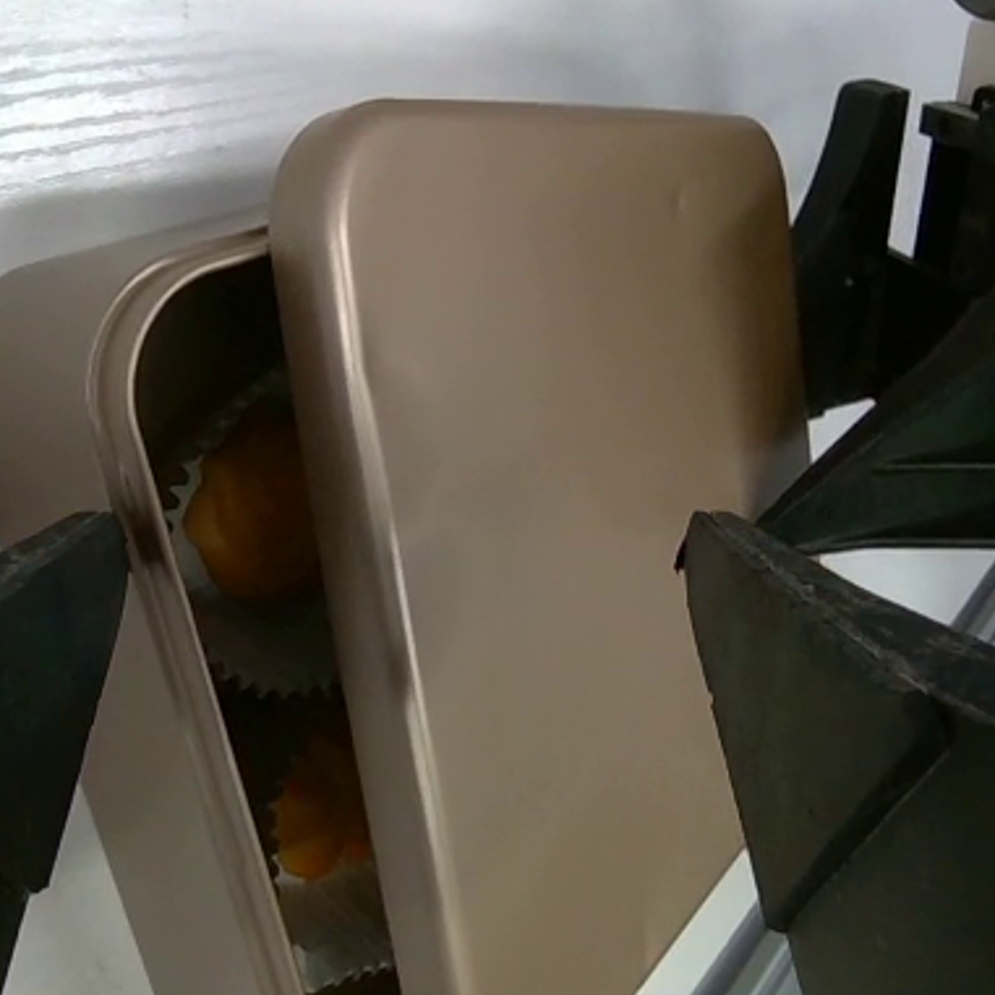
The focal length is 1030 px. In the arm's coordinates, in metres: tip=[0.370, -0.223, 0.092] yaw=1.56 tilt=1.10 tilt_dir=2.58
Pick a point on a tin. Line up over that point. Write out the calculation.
Tin: at (48, 364)
Spot straight below the gripper: (362, 522)
Error right in the image ≈ -0.034 m
Error up in the image ≈ 0.024 m
Image right, in the arm's axes = (cos(yaw), sin(yaw)) = (cos(1.56), sin(1.56)) = (0.011, 1.000)
Image up, in the arm's axes = (-sin(yaw), cos(yaw)) = (-1.000, 0.011)
Move = error right · image right + error up · image up = -0.034 · (0.011, 1.000) + 0.024 · (-1.000, 0.011) = (-0.024, -0.034) m
New position = tip + move = (0.370, -0.223) + (-0.024, -0.034) = (0.346, -0.257) m
Length of the move = √((-0.024)² + (-0.034)²) = 0.042 m
Already lined up (within 0.02 m)? 0.042 ≥ 0.02, so no
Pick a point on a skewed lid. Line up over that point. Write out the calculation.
Skewed lid: at (541, 562)
Spot straight below the gripper: (362, 522)
Error right in the image ≈ 0.044 m
Error up in the image ≈ -0.013 m
Image right, in the arm's axes = (cos(yaw), sin(yaw)) = (cos(1.56), sin(1.56)) = (0.011, 1.000)
Image up, in the arm's axes = (-sin(yaw), cos(yaw)) = (-1.000, 0.011)
Move = error right · image right + error up · image up = 0.044 · (0.011, 1.000) + (-0.013) · (-1.000, 0.011) = (0.013, 0.044) m
New position = tip + move = (0.370, -0.223) + (0.013, 0.044) = (0.383, -0.179) m
Length of the move = √(0.013² + 0.044²) = 0.046 m
Already lined up (within 0.02 m)? 0.046 ≥ 0.02, so no
